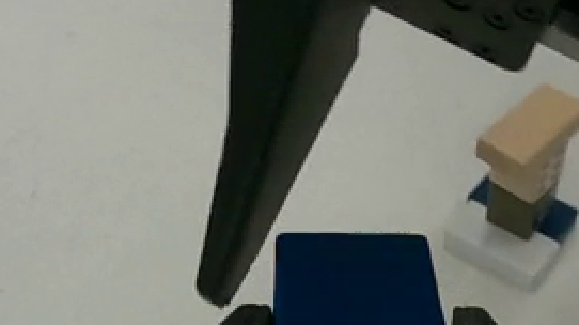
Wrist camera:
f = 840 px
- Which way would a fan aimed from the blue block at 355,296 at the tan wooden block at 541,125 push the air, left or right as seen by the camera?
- right
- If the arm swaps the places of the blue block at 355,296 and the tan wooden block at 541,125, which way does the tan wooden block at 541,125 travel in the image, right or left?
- left
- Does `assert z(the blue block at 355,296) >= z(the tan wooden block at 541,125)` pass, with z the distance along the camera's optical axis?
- no
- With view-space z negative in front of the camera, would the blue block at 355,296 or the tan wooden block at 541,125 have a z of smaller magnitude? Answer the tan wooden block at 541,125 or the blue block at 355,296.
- the blue block
